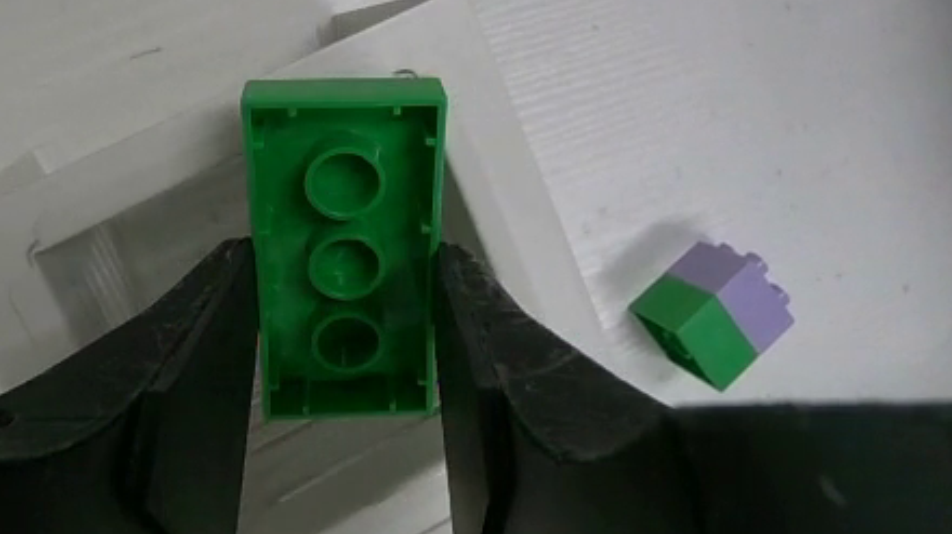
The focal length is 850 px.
The side of the image the green brick near (682, 316) must move toward to reach the green lego near (345, 154) is the left.
The vertical direction in the picture that takes the green lego near (345, 154) to the green brick near (682, 316) is down.
Against the green lego near (345, 154), in depth from the camera, the green brick near (682, 316) is farther.
